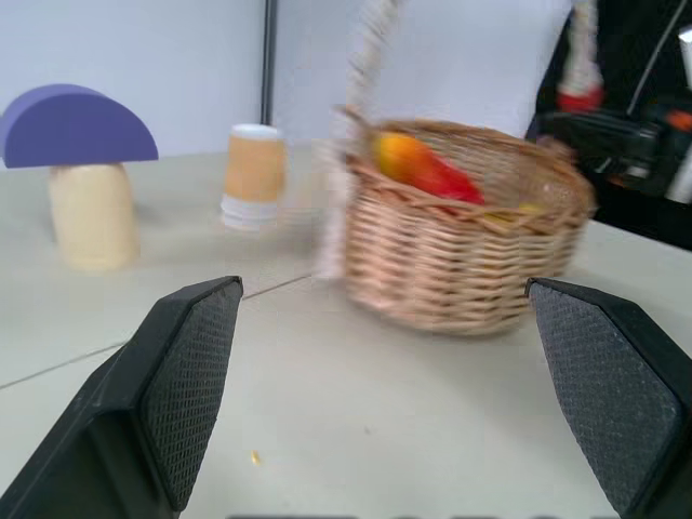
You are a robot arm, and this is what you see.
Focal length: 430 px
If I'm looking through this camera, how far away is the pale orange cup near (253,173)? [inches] around 16.6in
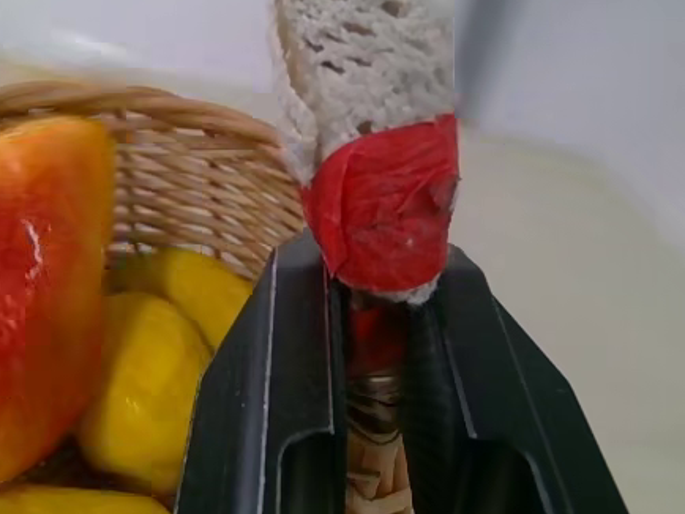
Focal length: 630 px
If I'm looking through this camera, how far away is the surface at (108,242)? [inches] around 7.1in
